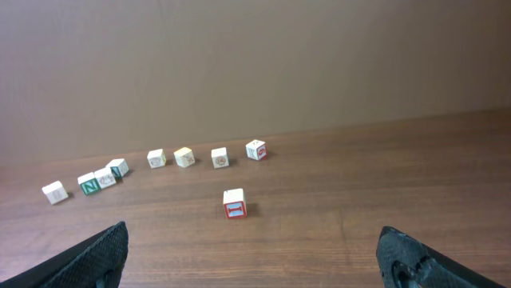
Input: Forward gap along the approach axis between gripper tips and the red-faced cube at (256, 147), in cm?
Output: The red-faced cube at (256, 147) is 39.6 cm ahead.
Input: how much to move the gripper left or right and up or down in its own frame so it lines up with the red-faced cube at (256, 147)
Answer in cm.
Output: The gripper should go 0.5 cm right and 15.1 cm down.
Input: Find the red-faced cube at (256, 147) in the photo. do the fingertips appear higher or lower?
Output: In the photo, the fingertips appear lower than the red-faced cube at (256, 147).
